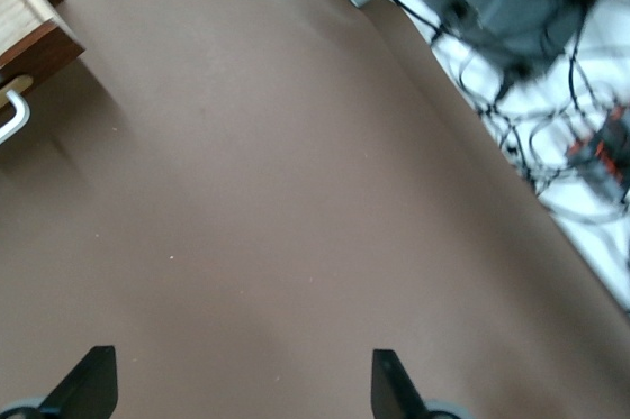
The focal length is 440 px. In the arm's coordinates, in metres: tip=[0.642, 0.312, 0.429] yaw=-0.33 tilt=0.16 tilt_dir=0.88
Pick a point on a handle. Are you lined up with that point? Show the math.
Handle: pixel (16, 124)
Spot straight below the gripper: (249, 255)
Offset right in the image ≈ -0.230 m
Offset up in the image ≈ 0.149 m
Image right, in the arm's axes = (cos(yaw), sin(yaw)) = (cos(-0.33), sin(-0.33)) = (0.946, -0.324)
Image up, in the arm's axes = (-sin(yaw), cos(yaw)) = (0.324, 0.946)
Move = offset right × image right + offset up × image up = -0.230 × (0.946, -0.324) + 0.149 × (0.324, 0.946) = (-0.169, 0.215) m
Target = tip + move = (0.642, 0.312) + (-0.169, 0.215) = (0.473, 0.527) m
Distance to move = √((-0.169)² + 0.215²) = 0.273 m
Lined up (within 0.02 m)? 0.273 ≥ 0.02, so no
